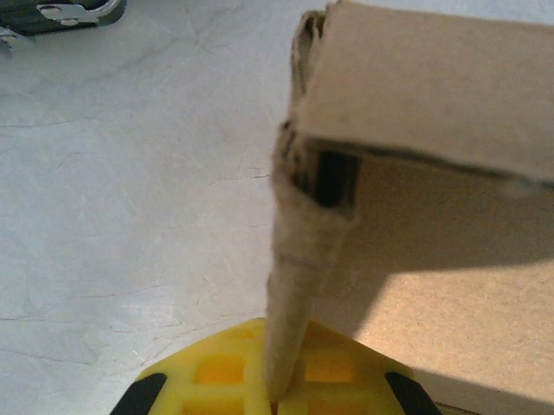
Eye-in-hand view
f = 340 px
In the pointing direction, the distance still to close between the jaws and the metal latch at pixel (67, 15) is 0.06 m.
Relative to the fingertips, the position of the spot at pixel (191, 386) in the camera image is lower.
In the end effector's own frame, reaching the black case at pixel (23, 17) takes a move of 0.08 m left, 0.08 m up and 0.06 m forward.
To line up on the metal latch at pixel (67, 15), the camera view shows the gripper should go up.
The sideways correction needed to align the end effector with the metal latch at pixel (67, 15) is 0.07 m left.
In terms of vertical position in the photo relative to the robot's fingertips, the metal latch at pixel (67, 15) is further up.
